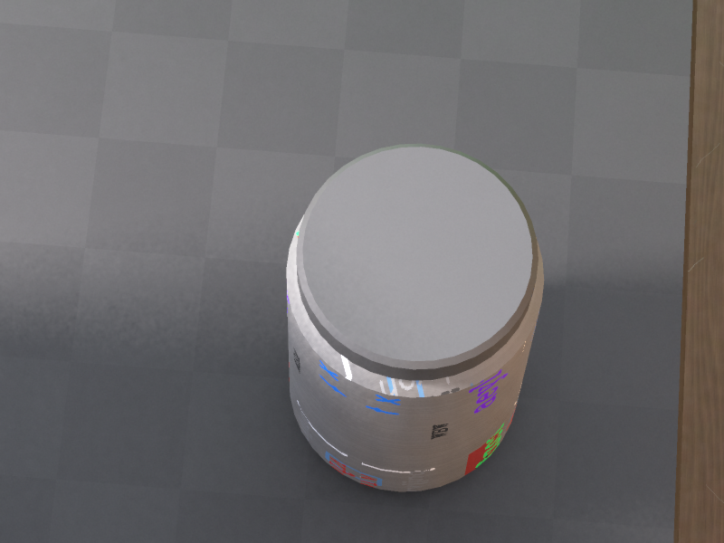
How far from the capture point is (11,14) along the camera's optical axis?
980mm

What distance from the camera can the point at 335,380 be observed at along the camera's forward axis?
32.30 inches

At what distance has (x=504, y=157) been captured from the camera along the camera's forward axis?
962mm

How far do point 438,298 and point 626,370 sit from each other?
155mm

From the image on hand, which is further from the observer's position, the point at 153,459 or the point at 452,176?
the point at 153,459

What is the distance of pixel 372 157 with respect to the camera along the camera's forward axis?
0.815 metres

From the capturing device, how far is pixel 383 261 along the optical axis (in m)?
0.803

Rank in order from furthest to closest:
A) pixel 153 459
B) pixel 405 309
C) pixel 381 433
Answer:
pixel 153 459 → pixel 381 433 → pixel 405 309

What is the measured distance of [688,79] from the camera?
975mm

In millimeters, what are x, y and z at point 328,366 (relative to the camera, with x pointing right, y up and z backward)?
(-11, -30, -813)

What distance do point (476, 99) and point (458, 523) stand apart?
16.5 cm

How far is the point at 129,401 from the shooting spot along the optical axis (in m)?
0.926

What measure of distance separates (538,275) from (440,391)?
0.164ft

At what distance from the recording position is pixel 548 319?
940mm

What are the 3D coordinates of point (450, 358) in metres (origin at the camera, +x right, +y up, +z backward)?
(0.027, -0.027, -0.792)

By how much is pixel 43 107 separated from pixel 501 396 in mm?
228

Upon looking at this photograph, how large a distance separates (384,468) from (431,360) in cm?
10.2

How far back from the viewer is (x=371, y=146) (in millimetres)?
963

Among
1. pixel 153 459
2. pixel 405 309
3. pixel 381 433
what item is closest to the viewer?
pixel 405 309

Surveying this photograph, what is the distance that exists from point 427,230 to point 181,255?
0.164m

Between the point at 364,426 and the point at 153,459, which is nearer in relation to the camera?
the point at 364,426

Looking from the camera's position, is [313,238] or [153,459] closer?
[313,238]

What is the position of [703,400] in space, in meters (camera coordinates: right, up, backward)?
(0.209, -0.079, -1.575)
